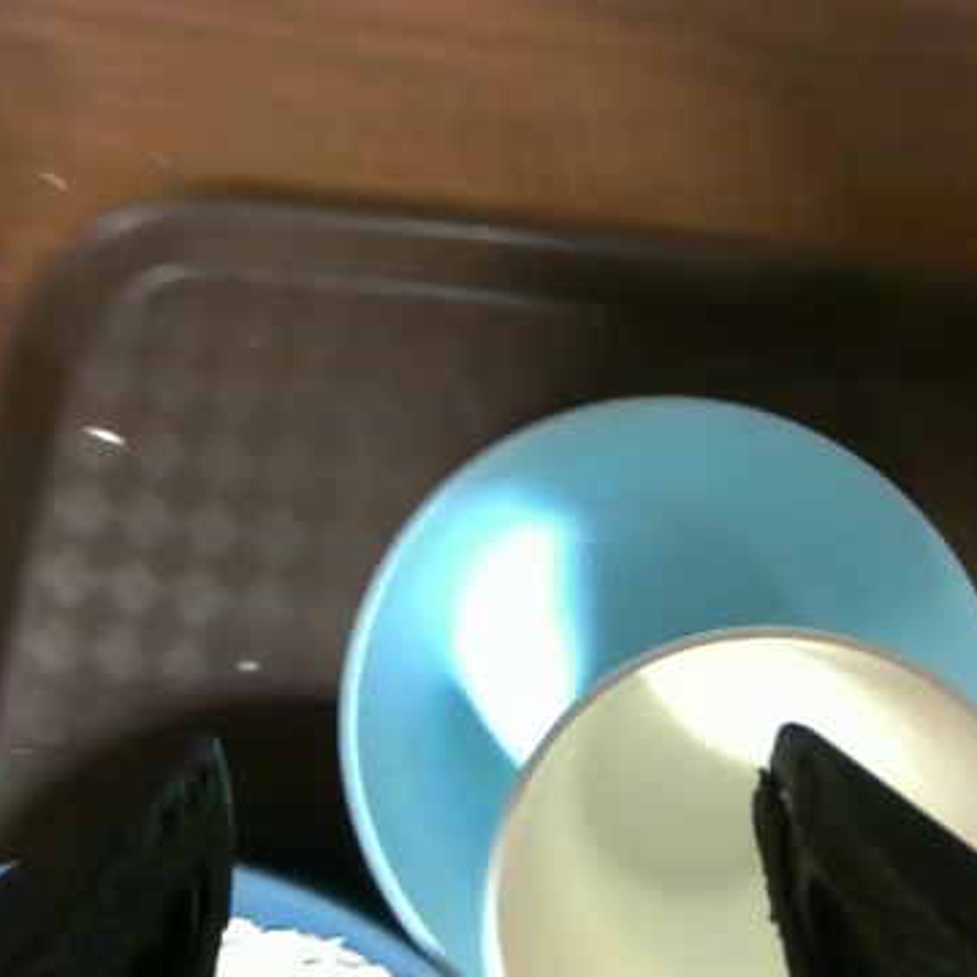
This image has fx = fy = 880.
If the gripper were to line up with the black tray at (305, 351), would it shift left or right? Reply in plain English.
To line up with the black tray at (305, 351), the gripper must shift left.
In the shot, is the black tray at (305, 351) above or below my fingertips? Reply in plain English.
The black tray at (305, 351) appears above the fingertips in the shot.
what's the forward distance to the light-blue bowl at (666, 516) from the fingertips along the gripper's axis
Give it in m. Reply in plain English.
The approach depth from the fingertips to the light-blue bowl at (666, 516) is about 0.107 metres.
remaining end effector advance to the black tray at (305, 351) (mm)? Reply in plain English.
The forward distance from the fingertips along the tool axis to the black tray at (305, 351) is 150 millimetres.
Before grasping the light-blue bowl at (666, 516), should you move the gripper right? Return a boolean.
true
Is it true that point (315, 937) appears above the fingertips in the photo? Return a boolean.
False.
